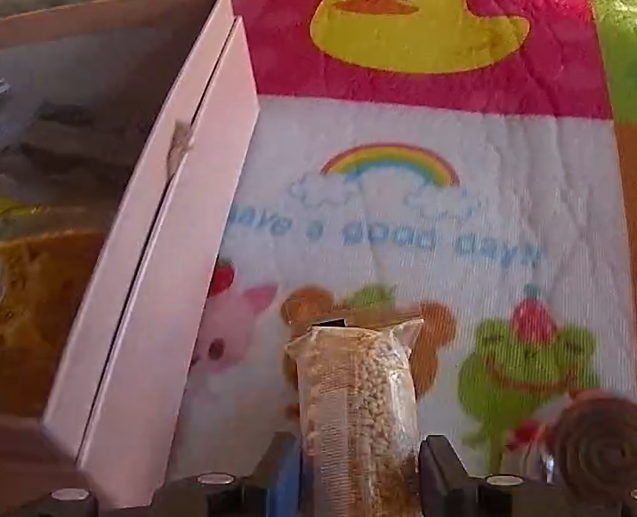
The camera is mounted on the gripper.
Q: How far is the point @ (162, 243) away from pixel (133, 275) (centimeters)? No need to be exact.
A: 2 cm.
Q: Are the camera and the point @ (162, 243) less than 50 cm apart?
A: Yes.
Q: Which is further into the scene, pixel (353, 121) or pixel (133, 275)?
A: Pixel (353, 121).
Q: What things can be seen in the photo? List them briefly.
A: A printed cartoon cloth, a clear packet, a pale pink open container, a round brown item, gripper fingers
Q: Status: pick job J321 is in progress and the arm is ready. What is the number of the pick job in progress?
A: The pick job in progress is J321.
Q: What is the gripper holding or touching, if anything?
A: The gripper appears to have a clear packet of small, pale, grain-like pieces between its fingers.
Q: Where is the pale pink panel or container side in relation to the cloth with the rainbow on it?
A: The pale pink side is to the left of the rainbow on the cloth.
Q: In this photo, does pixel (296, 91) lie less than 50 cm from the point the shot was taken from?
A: Yes.
